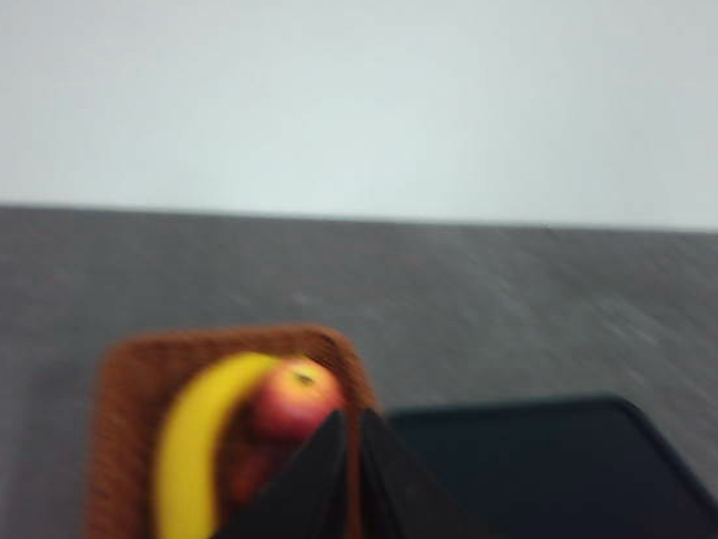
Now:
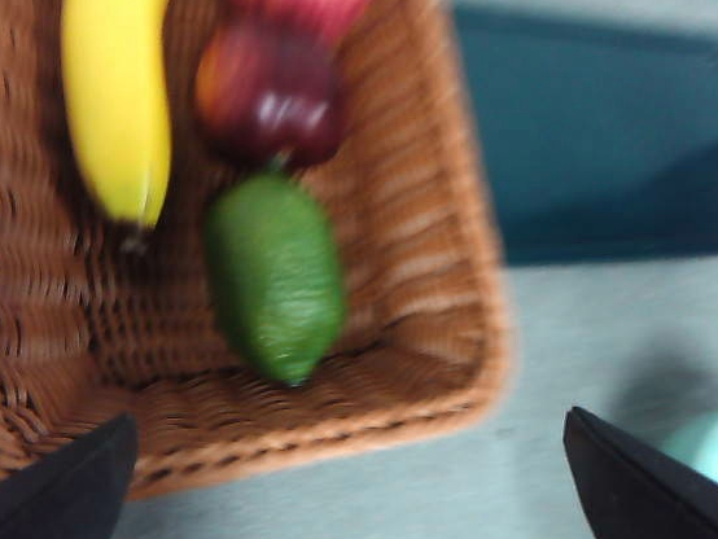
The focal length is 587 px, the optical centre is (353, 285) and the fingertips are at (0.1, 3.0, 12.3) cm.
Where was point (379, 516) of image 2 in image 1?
out of view
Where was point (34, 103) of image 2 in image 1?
[134, 521]
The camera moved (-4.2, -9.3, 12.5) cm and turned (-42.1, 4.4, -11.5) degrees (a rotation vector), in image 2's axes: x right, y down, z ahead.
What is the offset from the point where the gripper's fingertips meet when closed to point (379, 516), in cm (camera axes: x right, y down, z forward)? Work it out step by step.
Same point in image 1: out of view, so can't triangulate
Estimated depth ≈ 27.4 cm
Right of the camera = (x - centre x) * depth / focal length = (379 - 353) * 27.4 / 587 = 1.2 cm
Down from the camera = (y - centre y) * depth / focal length = (516 - 285) * 27.4 / 587 = 10.8 cm
Offset = (right, down, depth) - fingertips = (1.2, 10.8, 27.4) - (0.1, 3.0, 12.3) = (1.1, 7.8, 15.1) cm
Would the fingertips close on that exact spot? no
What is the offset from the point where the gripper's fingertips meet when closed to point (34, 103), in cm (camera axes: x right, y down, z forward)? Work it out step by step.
Same point in image 1: (134, 521)
Lens distortion: small
With the camera's turn undone = (134, 521) rotated by (42.1, -4.4, 11.5) degrees = (77, 14)
Shift in y = 14 - 103 = -89 px
Pixels from centre = 14 - 285 = -271 px
Depth = (focal length * move down - pixels from centre * move ahead) / shift = (587 * (-9.3) - (-271) * 12.5) / (-89) = (-5459.1 - (-3387.5)) / (-89) = -2071.6 / (-89) = 23.3 cm
Right of the camera = (x - centre x) * depth / focal length = (34 - 353) * 23.3 / 587 = -12.7 cm
Down from the camera = (y - centre y) * depth / focal length = (103 - 285) * 23.3 / 587 = -7.2 cm
Offset = (right, down, depth) - fingertips = (-12.7, -7.2, 23.3) - (0.1, 3.0, 12.3) = (-12.8, -10.2, 11.0) cm
Would the fingertips close on that exact spot? no
